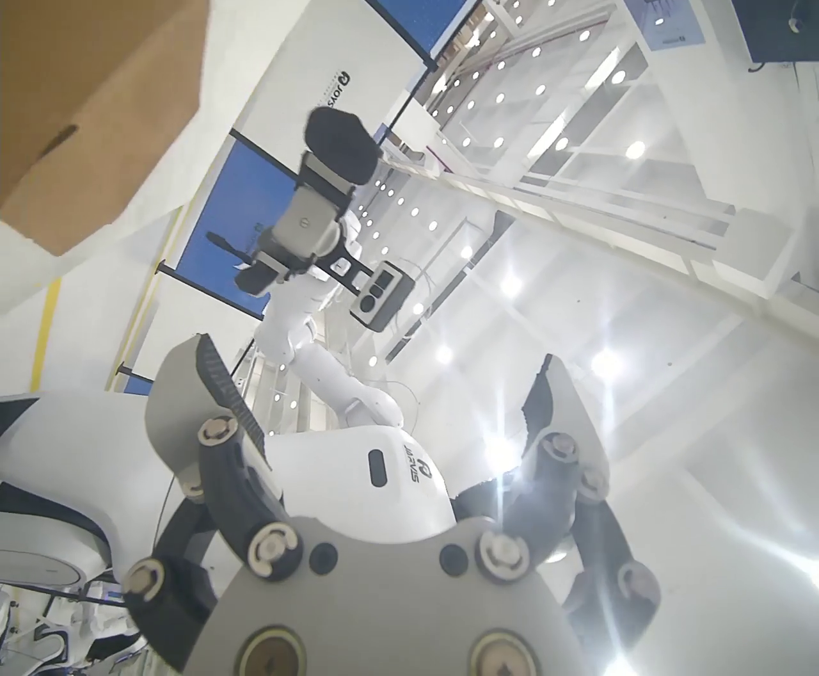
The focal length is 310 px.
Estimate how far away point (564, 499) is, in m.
0.067
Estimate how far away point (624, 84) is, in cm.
471.6
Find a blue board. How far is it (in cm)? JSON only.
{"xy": [251, 193], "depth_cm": 273.8}
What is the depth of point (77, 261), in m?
0.318
